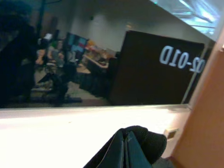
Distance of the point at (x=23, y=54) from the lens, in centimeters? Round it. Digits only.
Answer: 42
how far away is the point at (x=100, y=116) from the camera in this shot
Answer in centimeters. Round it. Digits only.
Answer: 57
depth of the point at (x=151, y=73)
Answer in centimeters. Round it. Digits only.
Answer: 68
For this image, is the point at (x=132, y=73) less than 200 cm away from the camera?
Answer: yes
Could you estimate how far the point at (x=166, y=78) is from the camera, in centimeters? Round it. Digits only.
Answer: 75
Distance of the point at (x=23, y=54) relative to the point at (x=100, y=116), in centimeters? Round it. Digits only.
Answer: 31
